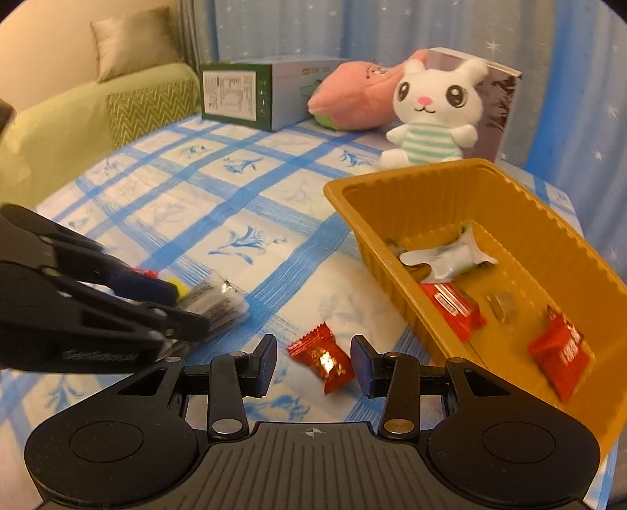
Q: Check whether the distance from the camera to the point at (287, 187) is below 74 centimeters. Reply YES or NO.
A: YES
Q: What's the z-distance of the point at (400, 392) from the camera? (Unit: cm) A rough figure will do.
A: 7 centimeters
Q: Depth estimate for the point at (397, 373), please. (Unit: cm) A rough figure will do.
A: 8 centimeters
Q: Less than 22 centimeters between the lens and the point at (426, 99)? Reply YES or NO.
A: NO
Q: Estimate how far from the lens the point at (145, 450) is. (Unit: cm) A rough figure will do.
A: 4 centimeters
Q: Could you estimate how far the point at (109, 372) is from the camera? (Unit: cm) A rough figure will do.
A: 9 centimeters
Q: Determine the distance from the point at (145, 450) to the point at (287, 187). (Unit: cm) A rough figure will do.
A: 33 centimeters
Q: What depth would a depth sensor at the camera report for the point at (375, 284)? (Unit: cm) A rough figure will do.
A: 24 centimeters
